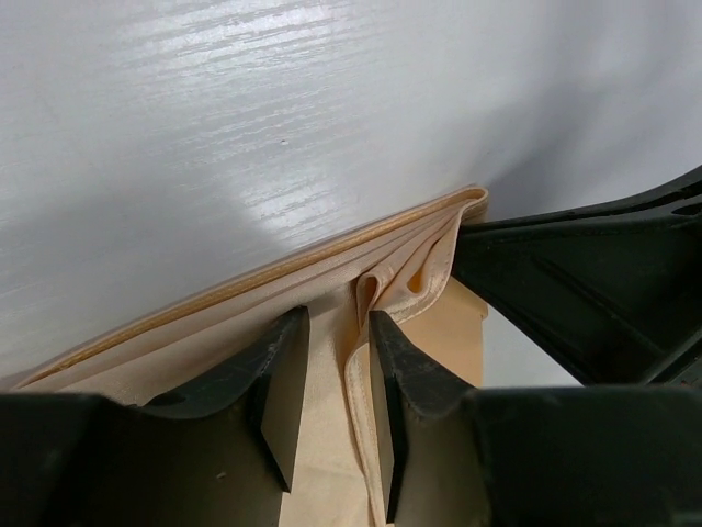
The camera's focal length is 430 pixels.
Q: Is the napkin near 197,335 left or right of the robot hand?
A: Left, judging by the image.
